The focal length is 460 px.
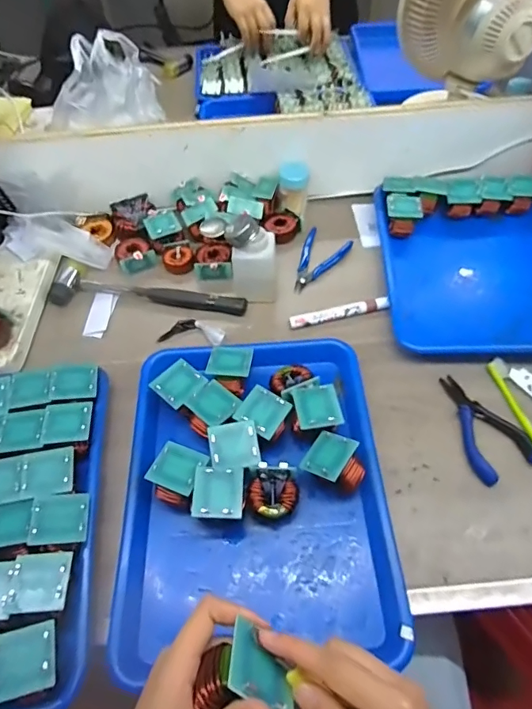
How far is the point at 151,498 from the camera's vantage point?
460 millimetres

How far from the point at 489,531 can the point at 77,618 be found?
380mm

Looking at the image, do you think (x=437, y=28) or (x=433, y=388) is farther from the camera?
(x=437, y=28)

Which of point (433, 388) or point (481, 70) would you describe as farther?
point (481, 70)

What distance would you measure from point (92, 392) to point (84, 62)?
1.753ft

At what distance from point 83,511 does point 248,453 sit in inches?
6.31

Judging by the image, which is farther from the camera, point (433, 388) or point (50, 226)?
point (50, 226)

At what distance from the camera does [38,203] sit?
2.270ft

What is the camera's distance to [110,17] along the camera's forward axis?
1804 mm

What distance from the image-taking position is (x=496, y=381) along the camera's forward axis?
53.8 centimetres

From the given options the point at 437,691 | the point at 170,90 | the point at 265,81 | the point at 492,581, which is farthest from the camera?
the point at 170,90

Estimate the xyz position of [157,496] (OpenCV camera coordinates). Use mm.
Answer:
(-107, 139, 455)

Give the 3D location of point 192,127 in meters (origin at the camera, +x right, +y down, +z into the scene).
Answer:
(-0.104, -0.322, 0.658)

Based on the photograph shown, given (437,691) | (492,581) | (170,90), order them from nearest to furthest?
(492,581)
(437,691)
(170,90)

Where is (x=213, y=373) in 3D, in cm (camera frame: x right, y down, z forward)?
(-5.8, 2.0, 50.8)

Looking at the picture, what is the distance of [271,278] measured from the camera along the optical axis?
0.613 meters

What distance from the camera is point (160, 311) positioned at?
621 millimetres

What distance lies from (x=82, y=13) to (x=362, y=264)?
87.2 cm

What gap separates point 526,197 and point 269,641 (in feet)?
2.292

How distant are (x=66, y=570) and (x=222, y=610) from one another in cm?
18.2

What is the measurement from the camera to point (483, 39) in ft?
2.164

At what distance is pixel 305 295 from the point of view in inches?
25.21

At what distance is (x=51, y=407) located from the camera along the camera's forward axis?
1.594ft
